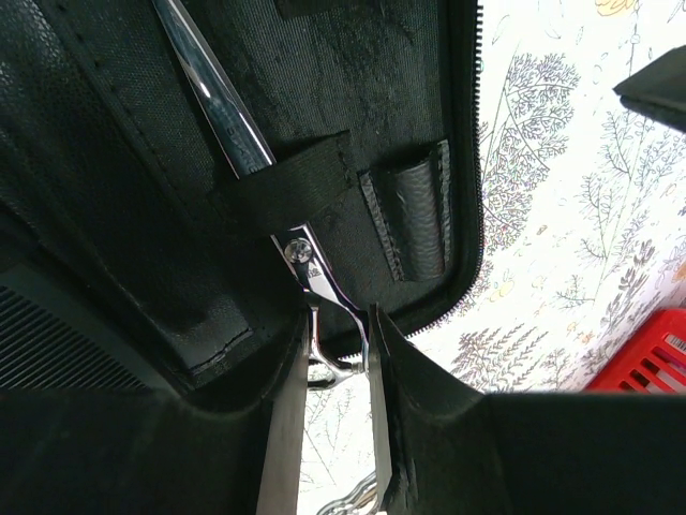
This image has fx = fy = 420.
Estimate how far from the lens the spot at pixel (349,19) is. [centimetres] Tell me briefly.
Depth: 9.8 cm.
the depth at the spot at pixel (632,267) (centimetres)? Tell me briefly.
Looks like 28.4 cm.
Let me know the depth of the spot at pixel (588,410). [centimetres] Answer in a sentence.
I'd say 3.3 cm.
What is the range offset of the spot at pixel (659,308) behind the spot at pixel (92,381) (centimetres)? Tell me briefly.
Roughly 23.6 cm farther from the camera.
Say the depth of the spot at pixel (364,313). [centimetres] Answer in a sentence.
That's 14.9 cm.
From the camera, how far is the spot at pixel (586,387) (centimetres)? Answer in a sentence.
The camera is 40.6 cm from the spot at pixel (586,387).
